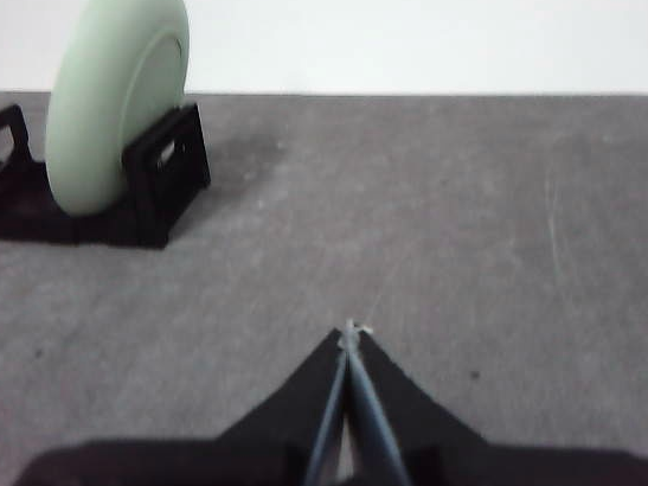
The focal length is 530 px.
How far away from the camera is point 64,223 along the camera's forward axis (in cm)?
41.1

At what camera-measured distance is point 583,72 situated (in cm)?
68.1

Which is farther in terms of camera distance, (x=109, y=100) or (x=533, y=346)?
(x=109, y=100)

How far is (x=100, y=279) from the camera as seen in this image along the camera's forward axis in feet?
1.252

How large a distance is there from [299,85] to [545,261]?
0.470 m

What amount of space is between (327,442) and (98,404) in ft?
0.752

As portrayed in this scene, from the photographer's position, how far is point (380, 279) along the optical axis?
36.6 centimetres

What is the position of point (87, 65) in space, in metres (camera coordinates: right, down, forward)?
(-0.139, -0.104, 0.323)

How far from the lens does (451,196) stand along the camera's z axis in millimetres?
464

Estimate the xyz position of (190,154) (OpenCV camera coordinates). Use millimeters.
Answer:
(-115, -76, 467)

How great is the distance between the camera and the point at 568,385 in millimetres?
277

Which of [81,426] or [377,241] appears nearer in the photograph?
[81,426]

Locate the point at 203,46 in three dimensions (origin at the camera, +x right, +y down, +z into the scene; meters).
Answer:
(-0.161, -0.263, 0.726)

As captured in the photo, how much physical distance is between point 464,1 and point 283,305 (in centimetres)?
50.3

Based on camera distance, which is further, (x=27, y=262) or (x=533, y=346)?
(x=27, y=262)

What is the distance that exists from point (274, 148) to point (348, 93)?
212 mm

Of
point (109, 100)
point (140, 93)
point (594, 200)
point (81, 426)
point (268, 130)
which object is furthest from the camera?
point (268, 130)

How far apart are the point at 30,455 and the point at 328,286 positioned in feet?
0.615

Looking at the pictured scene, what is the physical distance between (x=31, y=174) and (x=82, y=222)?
0.131 meters

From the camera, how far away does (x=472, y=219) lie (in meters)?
0.429

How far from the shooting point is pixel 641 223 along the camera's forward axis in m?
0.411

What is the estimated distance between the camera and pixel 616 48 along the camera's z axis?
0.661m

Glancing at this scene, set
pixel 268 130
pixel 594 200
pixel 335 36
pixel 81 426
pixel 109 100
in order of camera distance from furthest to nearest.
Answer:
pixel 335 36, pixel 268 130, pixel 594 200, pixel 109 100, pixel 81 426
